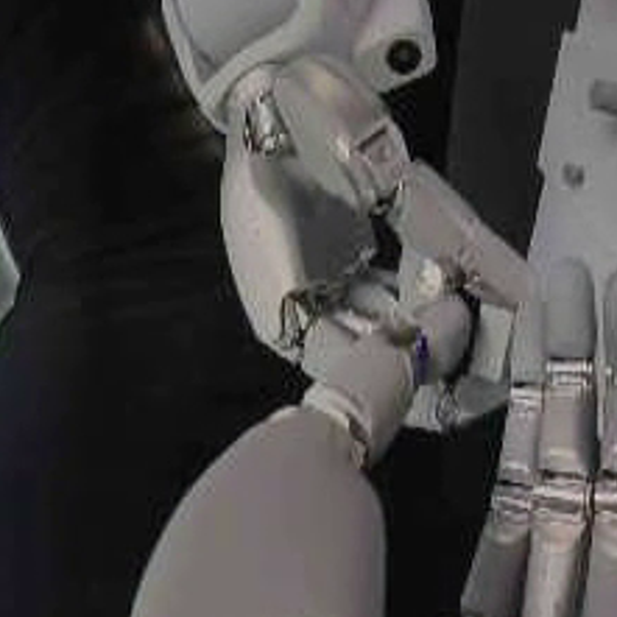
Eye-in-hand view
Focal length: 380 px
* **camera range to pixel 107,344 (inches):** 51.3
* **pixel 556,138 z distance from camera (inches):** 10.8
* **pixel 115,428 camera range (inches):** 40.9
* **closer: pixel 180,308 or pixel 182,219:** pixel 180,308
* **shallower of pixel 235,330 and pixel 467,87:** pixel 467,87
